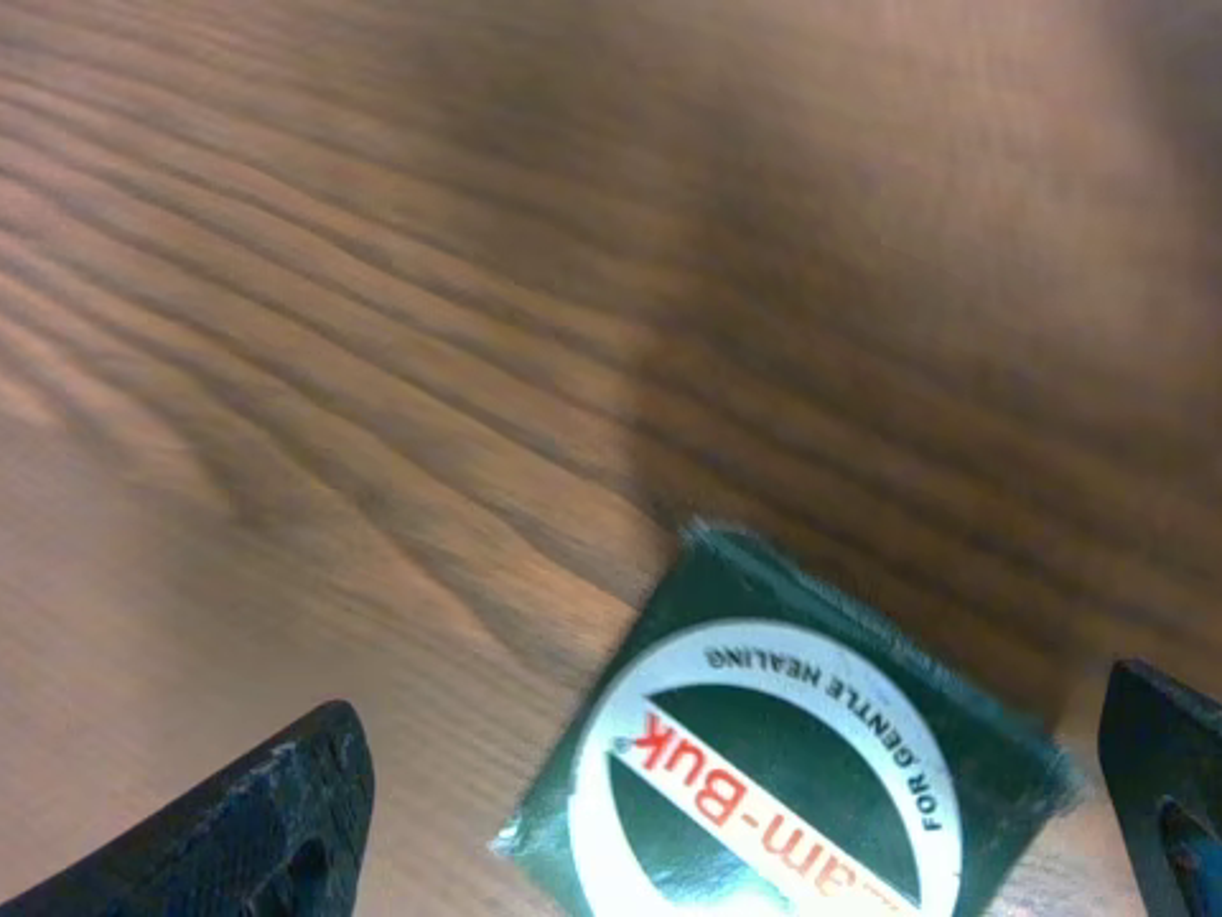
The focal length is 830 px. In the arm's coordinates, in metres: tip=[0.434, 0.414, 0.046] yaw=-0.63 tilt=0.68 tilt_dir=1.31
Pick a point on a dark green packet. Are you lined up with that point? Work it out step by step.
Dark green packet: at (787, 775)
Spot straight below the gripper: (757, 733)
Offset right in the picture ~ 0.005 m
Offset up in the picture ~ -0.005 m
Picture right, in the arm's axes = (cos(yaw), sin(yaw)) = (cos(-0.63), sin(-0.63)) = (0.808, -0.589)
Picture up, in the arm's axes = (-sin(yaw), cos(yaw)) = (0.589, 0.808)
Move = offset right * picture right + offset up * picture up = 0.005 * (0.808, -0.589) + (-0.005) * (0.589, 0.808) = (0.001, -0.007) m
Target = tip + move = (0.434, 0.414) + (0.001, -0.007) = (0.435, 0.407) m
Distance to move = sqrt(0.001**2 + (-0.007)**2) = 0.007 m
Lined up (within 0.02 m)? 0.007 < 0.02, so yes
